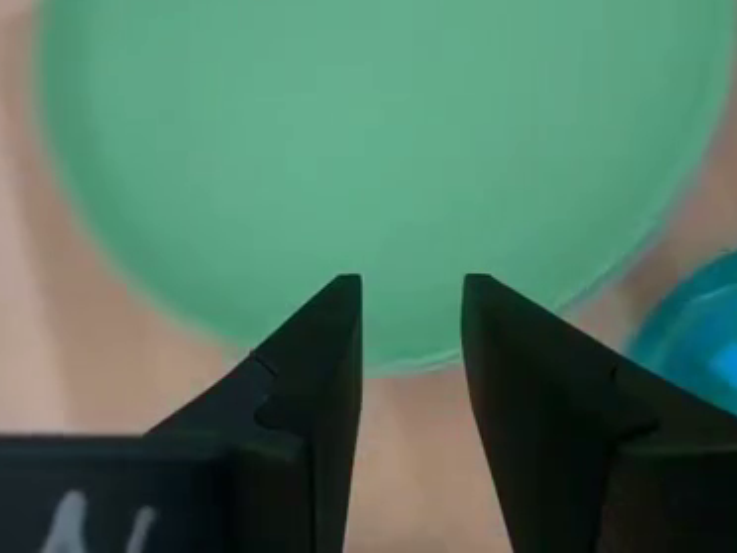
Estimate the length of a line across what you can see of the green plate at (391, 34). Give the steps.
Physical span ≈ 23.9 cm
Opposite edges: (40, 107), (722, 107)
Span in pixels = 722 - 40 = 682 px
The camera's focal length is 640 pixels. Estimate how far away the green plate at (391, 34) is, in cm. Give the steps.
Distance from the camera = focal length × physical span / span in pixels = 640 × 23.9 / 682 = 22.4 cm
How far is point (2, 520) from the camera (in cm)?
3.5
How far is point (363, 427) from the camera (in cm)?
22.4
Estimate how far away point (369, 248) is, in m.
0.227
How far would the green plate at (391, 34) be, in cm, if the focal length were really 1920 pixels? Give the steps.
Distance from the camera = focal length × physical span / span in pixels = 1920 × 23.9 / 682 = 67.3 cm
